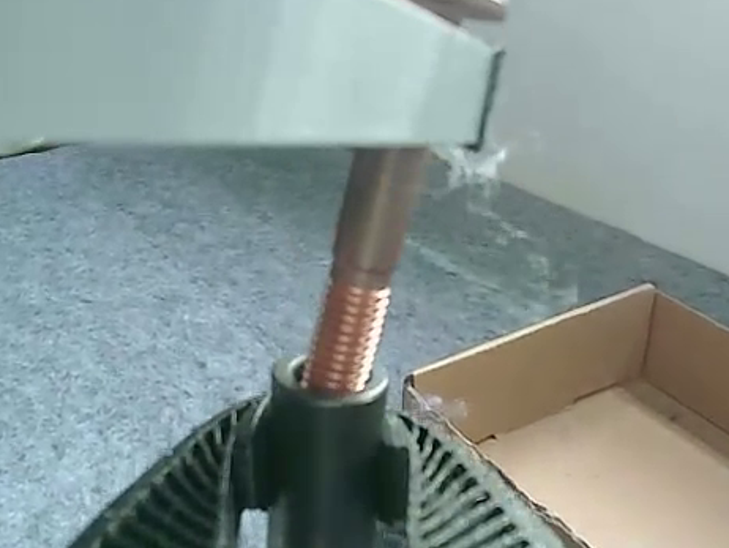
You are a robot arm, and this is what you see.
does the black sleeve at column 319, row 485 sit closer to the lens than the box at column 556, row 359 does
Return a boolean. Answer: True
